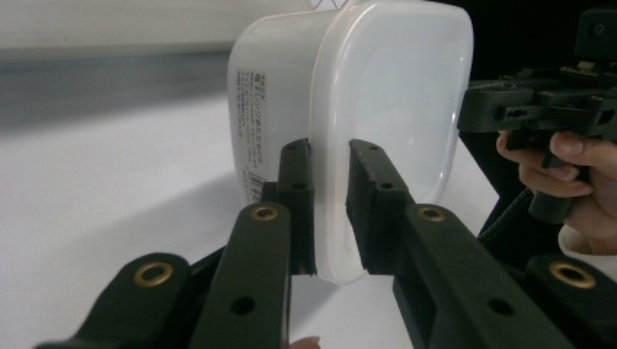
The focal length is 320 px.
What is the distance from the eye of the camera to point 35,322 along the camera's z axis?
0.142 metres

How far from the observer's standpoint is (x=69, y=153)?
0.582 feet

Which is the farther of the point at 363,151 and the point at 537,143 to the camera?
the point at 537,143

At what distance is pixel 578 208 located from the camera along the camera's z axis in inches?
9.35

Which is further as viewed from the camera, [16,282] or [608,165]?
[608,165]

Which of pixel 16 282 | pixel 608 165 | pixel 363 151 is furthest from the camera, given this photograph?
pixel 608 165

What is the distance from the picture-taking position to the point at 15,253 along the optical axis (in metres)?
0.147

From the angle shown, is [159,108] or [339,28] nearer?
[339,28]

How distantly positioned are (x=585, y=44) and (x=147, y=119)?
30.0cm

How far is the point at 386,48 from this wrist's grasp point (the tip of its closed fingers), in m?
0.060

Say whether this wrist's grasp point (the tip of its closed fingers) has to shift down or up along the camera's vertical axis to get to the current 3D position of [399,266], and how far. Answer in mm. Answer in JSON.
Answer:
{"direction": "down", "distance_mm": 28}

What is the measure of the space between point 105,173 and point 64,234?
1.56 inches

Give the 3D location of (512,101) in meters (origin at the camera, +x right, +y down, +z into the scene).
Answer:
(0.116, -0.042, 0.178)

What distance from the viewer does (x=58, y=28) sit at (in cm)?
18.8

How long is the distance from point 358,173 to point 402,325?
0.237 metres

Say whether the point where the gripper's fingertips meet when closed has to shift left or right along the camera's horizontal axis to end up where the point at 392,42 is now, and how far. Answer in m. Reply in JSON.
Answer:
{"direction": "right", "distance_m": 0.030}

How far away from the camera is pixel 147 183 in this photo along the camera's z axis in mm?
196

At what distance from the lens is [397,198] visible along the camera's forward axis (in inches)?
3.11

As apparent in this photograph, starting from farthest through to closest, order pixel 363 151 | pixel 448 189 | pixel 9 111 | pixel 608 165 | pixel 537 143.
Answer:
1. pixel 448 189
2. pixel 537 143
3. pixel 608 165
4. pixel 9 111
5. pixel 363 151

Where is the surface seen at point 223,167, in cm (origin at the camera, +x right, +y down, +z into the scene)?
(-6.3, -0.5, 23.4)

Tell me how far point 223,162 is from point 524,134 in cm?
21.8

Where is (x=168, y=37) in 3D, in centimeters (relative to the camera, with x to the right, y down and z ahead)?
(-10.5, -10.3, 23.4)

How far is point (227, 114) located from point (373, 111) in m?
0.147

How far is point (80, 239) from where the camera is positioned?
0.540 ft

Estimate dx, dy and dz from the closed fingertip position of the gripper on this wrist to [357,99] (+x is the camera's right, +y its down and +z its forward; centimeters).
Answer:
(1.4, -2.4, 1.2)

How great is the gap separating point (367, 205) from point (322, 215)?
0.037 meters

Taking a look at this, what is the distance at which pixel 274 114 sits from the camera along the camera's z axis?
0.461 feet
